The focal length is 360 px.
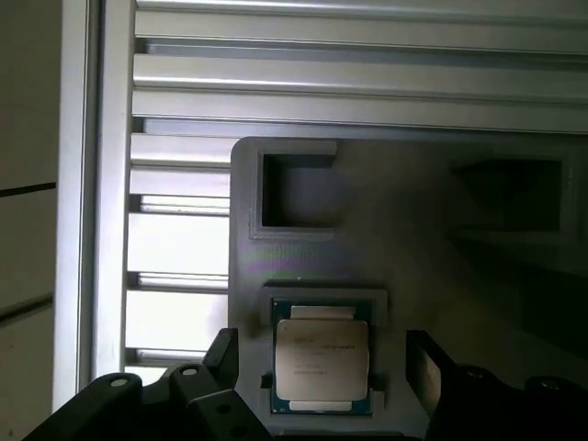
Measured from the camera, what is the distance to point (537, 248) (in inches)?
6.96

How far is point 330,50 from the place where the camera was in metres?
0.183

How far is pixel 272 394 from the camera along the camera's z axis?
6.67 inches

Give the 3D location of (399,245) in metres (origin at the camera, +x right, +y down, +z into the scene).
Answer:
(0.051, 0.010, 0.177)

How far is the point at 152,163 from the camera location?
0.608 ft

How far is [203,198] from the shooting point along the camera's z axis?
0.606 feet

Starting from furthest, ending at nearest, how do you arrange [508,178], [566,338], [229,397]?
[508,178] > [566,338] > [229,397]

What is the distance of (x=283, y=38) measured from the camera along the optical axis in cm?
18.2

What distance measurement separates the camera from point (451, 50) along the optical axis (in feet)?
0.597

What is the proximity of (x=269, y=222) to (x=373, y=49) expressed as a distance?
104 millimetres

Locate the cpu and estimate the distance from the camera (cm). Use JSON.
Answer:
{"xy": [321, 360], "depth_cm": 16.4}

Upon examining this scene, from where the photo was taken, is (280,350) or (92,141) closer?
(280,350)

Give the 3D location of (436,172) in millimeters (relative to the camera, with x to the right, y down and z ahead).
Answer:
(69, -26, 176)

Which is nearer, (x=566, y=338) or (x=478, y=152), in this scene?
(x=566, y=338)

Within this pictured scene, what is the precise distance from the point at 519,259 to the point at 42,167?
115.3 cm

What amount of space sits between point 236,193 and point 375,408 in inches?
4.76

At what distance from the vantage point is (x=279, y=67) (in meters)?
0.182

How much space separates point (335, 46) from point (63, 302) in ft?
0.625
